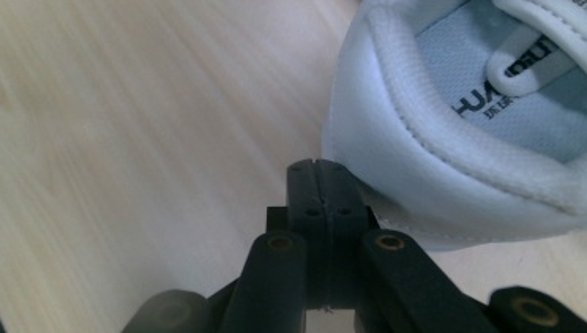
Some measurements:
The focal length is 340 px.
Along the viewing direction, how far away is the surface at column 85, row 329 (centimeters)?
19.4 centimeters.
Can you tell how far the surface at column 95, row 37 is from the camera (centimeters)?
21.6 centimeters.
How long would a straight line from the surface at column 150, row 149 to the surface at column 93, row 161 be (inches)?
1.5 inches.
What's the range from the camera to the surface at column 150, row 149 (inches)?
7.9 inches.
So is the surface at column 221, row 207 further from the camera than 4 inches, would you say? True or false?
True.
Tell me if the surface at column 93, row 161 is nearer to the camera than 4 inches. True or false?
False.
